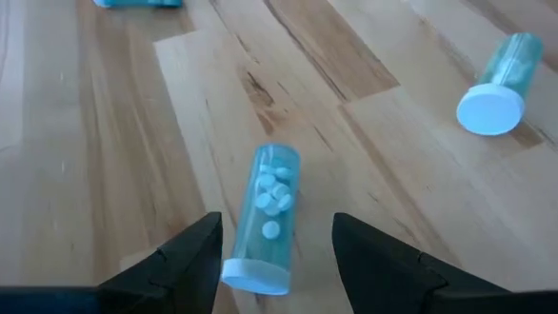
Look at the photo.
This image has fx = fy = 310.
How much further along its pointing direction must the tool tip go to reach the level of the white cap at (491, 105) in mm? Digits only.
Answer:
56
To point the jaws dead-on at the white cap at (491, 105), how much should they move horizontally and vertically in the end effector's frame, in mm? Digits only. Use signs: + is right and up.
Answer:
(105, 36)
